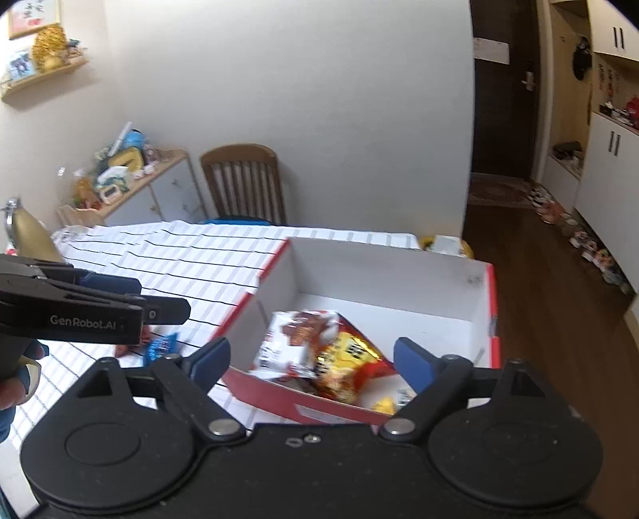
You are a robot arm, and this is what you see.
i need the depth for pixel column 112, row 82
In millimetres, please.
990 millimetres
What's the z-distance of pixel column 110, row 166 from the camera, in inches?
38.6 inches
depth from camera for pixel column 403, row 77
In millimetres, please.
861 millimetres
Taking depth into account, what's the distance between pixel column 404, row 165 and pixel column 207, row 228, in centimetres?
80.8 centimetres
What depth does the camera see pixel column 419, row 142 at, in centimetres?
100.8 centimetres
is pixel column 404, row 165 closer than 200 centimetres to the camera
yes
